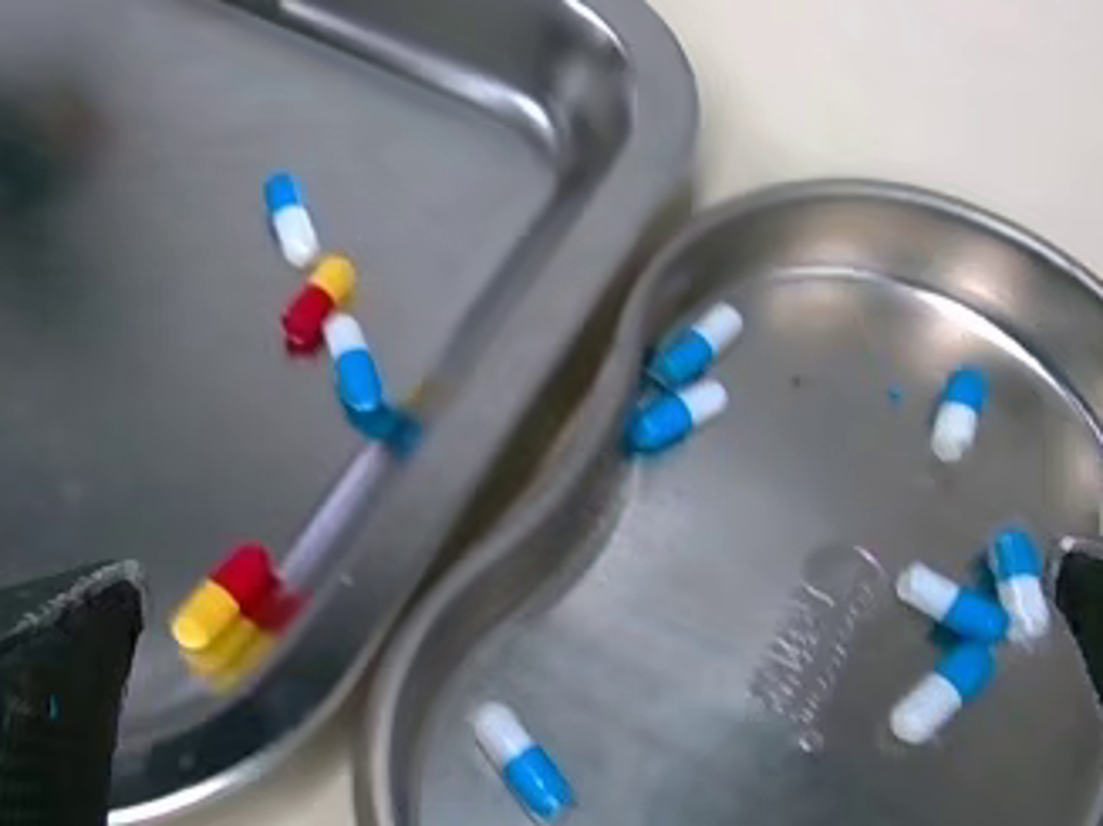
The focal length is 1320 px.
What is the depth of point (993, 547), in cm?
23.3
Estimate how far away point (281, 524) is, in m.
0.235
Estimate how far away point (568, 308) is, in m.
0.235
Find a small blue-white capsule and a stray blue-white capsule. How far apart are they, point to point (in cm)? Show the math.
Small blue-white capsule: pixel (666, 419), depth ≈ 23.8 cm
Stray blue-white capsule: pixel (929, 591), depth ≈ 22.6 cm
Difference across the image ≈ 5.3 cm
Depth difference = 23.8 - 22.6 = 1.2 cm
Straight-line distance = sqrt(difference across the image^2 + depth difference^2) = sqrt(5.3^2 + 1.2^2) = 5.4 cm
